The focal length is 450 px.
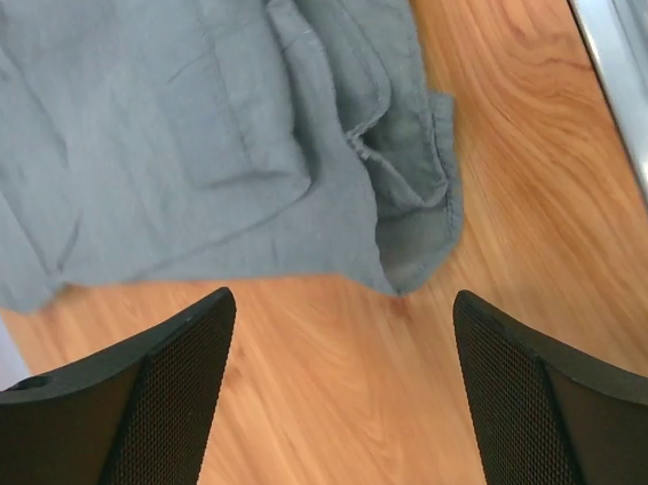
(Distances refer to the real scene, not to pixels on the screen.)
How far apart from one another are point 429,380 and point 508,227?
0.298ft

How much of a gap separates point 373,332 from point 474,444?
7.5 cm

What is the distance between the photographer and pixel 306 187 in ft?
0.647

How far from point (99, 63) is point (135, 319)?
199 millimetres

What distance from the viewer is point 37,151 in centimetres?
33.1

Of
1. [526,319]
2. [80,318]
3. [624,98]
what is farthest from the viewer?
[80,318]

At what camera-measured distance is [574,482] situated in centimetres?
7.5

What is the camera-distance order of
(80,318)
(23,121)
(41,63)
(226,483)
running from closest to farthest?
1. (41,63)
2. (23,121)
3. (226,483)
4. (80,318)

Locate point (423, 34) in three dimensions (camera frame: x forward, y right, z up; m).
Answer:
(0.170, 0.038, 0.080)

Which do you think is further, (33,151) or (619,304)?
(33,151)

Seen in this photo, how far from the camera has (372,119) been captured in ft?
0.556

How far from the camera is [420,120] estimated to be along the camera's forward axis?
169mm

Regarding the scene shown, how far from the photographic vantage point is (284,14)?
0.578 feet

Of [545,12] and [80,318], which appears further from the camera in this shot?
[80,318]

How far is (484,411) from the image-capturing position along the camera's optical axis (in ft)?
0.418

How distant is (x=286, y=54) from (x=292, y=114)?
0.024m

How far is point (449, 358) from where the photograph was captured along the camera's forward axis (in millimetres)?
210

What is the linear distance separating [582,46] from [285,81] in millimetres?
108

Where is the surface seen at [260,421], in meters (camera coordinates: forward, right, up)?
(0.316, -0.045, -0.127)

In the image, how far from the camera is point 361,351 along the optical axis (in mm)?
241

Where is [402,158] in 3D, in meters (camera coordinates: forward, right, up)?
(0.179, 0.032, 0.034)

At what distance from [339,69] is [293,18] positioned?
0.084ft

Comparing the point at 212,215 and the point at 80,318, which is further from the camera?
the point at 80,318
